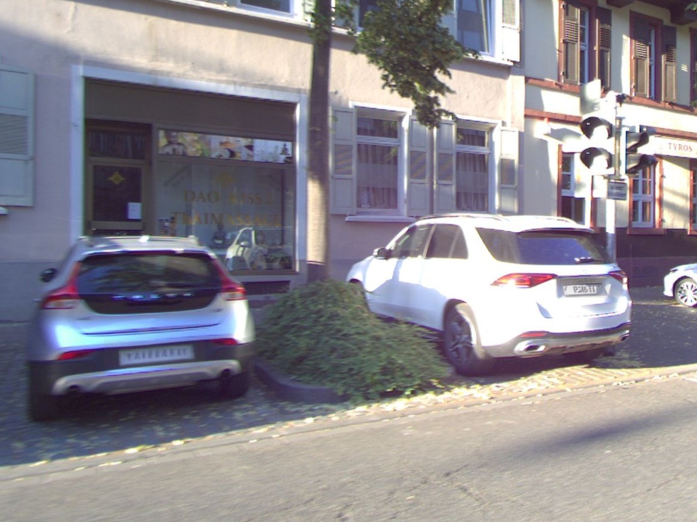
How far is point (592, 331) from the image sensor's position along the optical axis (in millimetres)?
6039

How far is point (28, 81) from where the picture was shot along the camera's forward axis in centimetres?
1041

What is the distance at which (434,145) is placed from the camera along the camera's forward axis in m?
13.4

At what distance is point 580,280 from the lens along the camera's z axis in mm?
6077

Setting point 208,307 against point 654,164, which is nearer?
point 208,307

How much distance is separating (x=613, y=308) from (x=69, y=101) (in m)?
9.38

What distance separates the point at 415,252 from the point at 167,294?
3582 millimetres

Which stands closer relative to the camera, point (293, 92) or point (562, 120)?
point (293, 92)

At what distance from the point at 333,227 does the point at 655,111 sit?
10814mm

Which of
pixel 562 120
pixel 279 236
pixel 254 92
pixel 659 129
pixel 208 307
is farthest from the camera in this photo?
pixel 659 129

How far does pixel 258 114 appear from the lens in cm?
1196

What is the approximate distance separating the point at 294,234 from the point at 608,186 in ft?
22.2

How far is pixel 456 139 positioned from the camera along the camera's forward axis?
14.2 m

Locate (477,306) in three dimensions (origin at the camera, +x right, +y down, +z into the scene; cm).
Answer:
(138, 47, 619)

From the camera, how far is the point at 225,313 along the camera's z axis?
17.0ft

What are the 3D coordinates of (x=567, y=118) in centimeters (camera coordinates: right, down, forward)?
(585, -367, 1501)

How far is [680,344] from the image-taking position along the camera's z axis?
761 cm

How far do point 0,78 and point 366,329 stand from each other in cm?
785

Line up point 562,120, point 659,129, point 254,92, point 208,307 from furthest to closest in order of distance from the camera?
point 659,129 > point 562,120 > point 254,92 > point 208,307

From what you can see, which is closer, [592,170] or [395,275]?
[592,170]

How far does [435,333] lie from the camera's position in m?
6.78

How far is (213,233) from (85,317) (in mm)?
7410

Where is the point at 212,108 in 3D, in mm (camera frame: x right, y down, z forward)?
(-2579, -2835, 11626)
